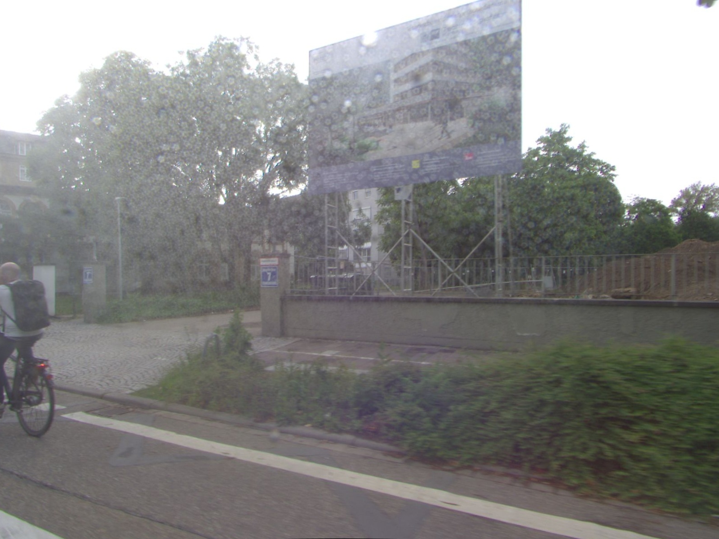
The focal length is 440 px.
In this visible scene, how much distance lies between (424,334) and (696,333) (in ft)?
14.5

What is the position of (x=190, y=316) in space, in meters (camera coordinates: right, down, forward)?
(-6.16, 1.65, 15.78)

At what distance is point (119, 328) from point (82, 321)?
2466 millimetres

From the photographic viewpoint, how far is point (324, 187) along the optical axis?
1089 cm

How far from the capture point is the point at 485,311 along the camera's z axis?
8.59 metres

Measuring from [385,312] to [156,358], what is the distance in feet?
15.5

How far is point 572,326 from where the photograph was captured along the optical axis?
26.0ft

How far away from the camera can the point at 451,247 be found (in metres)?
44.7

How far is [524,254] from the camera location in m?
46.3

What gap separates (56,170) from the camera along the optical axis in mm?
25724

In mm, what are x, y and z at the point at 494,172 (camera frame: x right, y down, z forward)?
(2724, -1882, 9087)

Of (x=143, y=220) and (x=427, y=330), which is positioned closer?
(x=427, y=330)

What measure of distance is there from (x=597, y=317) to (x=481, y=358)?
2.07m

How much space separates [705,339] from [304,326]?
24.4ft

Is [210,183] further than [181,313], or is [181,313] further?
[210,183]

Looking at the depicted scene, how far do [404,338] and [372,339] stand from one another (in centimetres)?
76

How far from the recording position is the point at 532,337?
323 inches

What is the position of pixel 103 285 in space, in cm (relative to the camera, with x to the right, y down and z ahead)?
(-850, 52, 1426)

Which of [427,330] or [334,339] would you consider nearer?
[427,330]

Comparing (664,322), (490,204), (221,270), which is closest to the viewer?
(664,322)

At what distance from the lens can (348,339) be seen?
32.5 feet

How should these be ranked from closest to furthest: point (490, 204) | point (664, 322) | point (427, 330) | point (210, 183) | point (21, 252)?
point (664, 322)
point (427, 330)
point (210, 183)
point (21, 252)
point (490, 204)

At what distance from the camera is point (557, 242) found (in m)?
56.2
